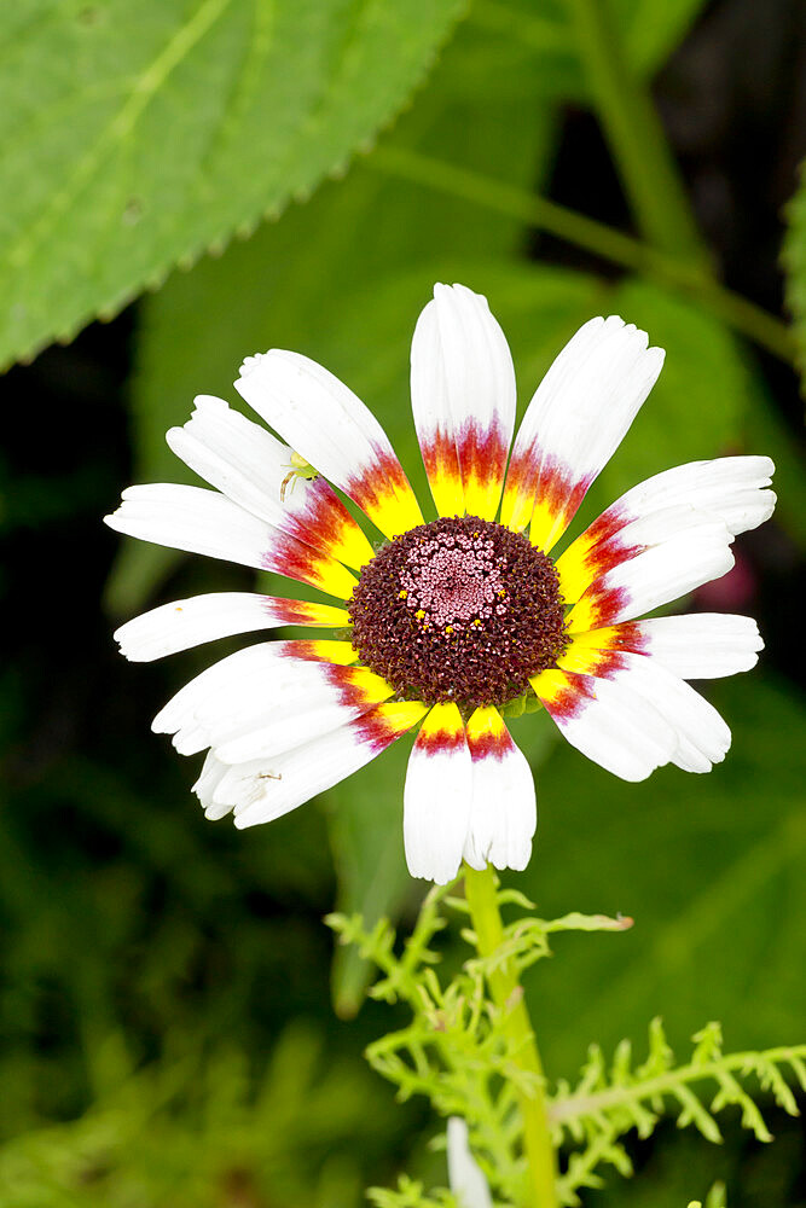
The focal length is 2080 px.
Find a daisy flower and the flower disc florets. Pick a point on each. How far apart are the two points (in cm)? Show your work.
Daisy flower: pixel (445, 585), depth ≈ 19.6 cm
Flower disc florets: pixel (458, 613), depth ≈ 19.6 cm
Difference in the image plane ≈ 0.3 cm
Depth difference = 19.6 - 19.6 = 0.0 cm
Distance = sqrt(difference in the image plane^2 + depth difference^2) = sqrt(0.3^2 + 0.0^2) = 0.3 cm
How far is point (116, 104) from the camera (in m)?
0.281
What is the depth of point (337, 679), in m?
0.188
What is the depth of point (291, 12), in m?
0.285
